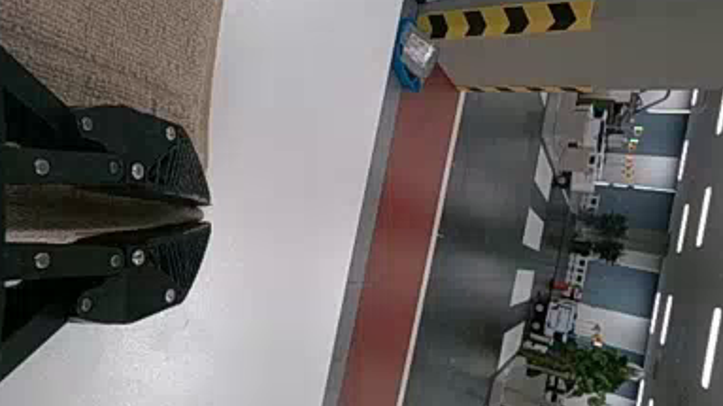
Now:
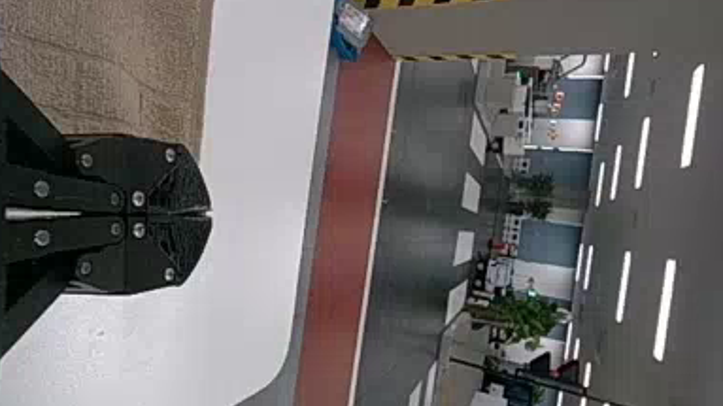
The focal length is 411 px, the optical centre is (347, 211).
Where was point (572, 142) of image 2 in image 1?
[651, 180]
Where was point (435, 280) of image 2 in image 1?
[489, 320]
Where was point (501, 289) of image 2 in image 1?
[562, 335]
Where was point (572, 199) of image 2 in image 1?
[648, 242]
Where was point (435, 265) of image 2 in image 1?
[490, 304]
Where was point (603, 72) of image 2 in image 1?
[689, 107]
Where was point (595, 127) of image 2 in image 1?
[679, 165]
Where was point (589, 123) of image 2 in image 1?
[672, 161]
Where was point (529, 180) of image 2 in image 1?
[598, 218]
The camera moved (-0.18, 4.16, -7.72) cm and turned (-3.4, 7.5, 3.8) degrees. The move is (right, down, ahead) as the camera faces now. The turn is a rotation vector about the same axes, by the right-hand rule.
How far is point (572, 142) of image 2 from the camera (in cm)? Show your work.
In image 1: (651, 180)
Lens distortion: small
Without the rotation = (651, 180) rotated by (3.4, -7.5, -3.8) degrees = (573, 142)
Shift in x = 573 - 572 = 1 px, too small to triangulate
Estimated depth ≈ 1346.1 cm
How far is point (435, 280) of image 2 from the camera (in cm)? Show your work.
In image 1: (489, 320)
Lens distortion: small
Without the rotation = (489, 320) rotated by (3.4, -7.5, -3.8) degrees = (435, 283)
Shift in y = 283 - 280 = 3 px, too small to triangulate
Estimated depth ≈ 523.0 cm
